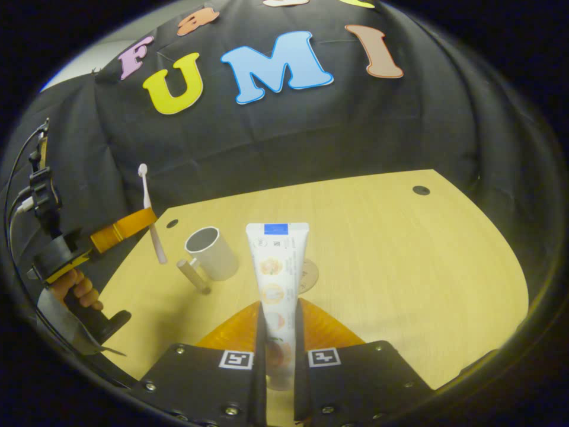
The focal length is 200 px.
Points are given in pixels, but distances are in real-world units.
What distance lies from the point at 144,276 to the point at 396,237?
654mm

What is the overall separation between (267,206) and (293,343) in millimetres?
499

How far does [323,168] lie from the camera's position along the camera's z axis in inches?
27.06

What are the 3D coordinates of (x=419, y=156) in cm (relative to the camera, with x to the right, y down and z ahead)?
(51.9, -24.9, 56.2)

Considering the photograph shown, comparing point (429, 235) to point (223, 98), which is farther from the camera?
point (223, 98)

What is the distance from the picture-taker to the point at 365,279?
0.292 metres

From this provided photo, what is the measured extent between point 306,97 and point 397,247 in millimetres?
579

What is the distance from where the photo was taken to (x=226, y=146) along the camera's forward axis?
692 mm

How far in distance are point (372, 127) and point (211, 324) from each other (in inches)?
30.16

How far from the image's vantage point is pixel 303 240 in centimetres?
11.1

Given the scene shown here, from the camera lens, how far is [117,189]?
780 mm

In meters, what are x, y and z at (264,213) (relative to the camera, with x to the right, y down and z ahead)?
(-0.058, 0.001, 0.559)

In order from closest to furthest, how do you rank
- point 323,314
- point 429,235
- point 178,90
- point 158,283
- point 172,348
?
point 172,348
point 323,314
point 429,235
point 158,283
point 178,90

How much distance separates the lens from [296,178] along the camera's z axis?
73.3cm

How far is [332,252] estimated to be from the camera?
36.9cm

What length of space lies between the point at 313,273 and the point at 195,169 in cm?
71.6

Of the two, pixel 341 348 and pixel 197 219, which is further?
pixel 197 219

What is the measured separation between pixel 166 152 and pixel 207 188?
29.2 cm

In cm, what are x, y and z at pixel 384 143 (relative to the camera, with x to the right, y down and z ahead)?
(36.1, -28.5, 57.3)

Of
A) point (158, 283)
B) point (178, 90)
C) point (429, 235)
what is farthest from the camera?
point (178, 90)

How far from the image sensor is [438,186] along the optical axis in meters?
0.459

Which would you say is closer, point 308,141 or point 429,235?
point 429,235

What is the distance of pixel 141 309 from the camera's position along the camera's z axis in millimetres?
299
